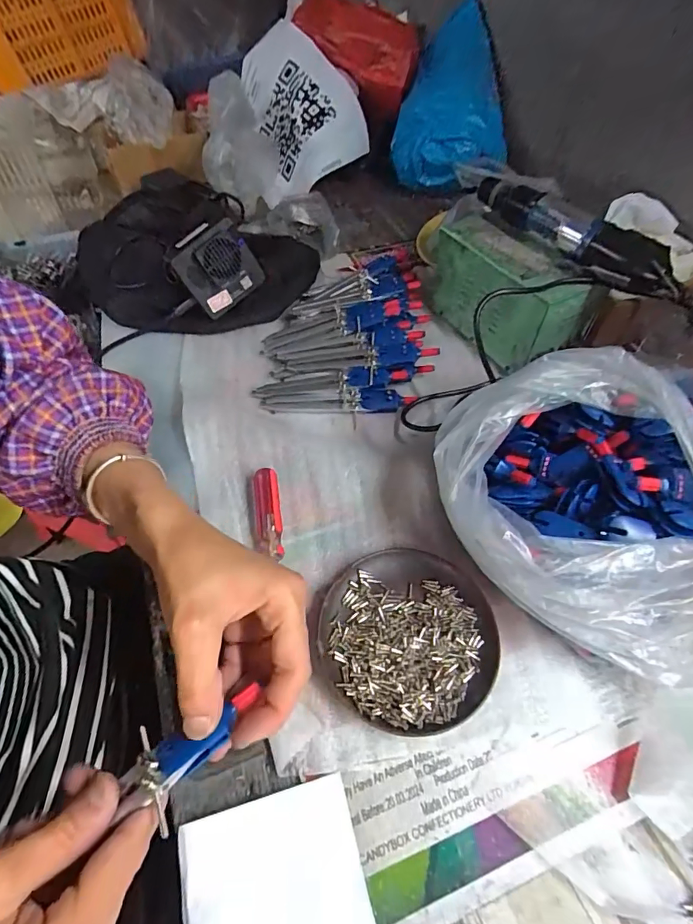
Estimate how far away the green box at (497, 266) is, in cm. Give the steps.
Opposite edges: (438, 230), (578, 331)
Real size ≈ 18.4 cm
Size in pixels = √((578 - 438)² + (331 - 230)²) = 173 px
Focal length ≈ 460 px
Distance from the camera = focal length · real size / size in pixels = 460 · 18.4 / 173 = 48.9 cm
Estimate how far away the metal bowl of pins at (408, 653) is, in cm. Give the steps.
Opposite edges: (408, 548), (408, 736)
Real size ≈ 12.8 cm
Size in pixels = 736 - 548 = 188 px
Distance from the camera = focal length · real size / size in pixels = 460 · 12.8 / 188 = 31.3 cm
